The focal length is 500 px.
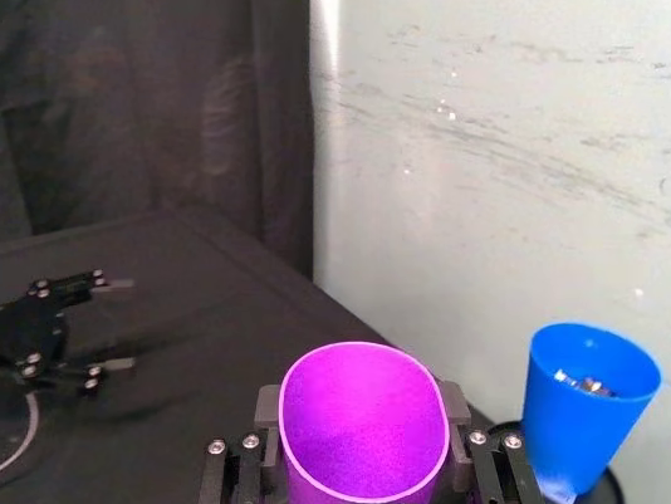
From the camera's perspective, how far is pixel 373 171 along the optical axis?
3.057 ft

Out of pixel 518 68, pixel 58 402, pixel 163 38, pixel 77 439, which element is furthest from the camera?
pixel 163 38

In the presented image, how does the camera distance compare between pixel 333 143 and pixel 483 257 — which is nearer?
pixel 483 257

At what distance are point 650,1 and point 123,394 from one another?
644 mm

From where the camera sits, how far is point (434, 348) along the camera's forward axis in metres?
0.917

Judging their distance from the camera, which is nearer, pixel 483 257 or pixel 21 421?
pixel 21 421

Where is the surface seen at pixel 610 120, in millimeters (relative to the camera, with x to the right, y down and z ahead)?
(308, -148, 556)

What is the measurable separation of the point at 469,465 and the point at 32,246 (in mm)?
749

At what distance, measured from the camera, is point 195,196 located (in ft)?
2.908

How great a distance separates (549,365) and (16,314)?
0.373m

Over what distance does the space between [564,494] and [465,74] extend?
57.5cm

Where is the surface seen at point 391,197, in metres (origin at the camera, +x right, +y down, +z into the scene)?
(0.102, -0.099, 0.909)

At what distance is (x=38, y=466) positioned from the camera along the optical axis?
38.8 cm

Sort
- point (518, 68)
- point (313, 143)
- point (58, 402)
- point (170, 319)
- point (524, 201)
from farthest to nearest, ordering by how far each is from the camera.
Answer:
point (313, 143)
point (524, 201)
point (518, 68)
point (170, 319)
point (58, 402)

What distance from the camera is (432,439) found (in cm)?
15.6

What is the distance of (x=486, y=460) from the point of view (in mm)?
137

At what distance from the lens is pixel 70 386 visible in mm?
352

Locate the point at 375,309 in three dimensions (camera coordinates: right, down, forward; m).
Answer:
(0.083, 0.121, 1.046)

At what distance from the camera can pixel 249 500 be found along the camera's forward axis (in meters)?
0.123

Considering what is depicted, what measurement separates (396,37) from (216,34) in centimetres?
28.7

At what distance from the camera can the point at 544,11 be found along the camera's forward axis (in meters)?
0.585

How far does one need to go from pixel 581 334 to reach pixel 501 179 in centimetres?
44.2
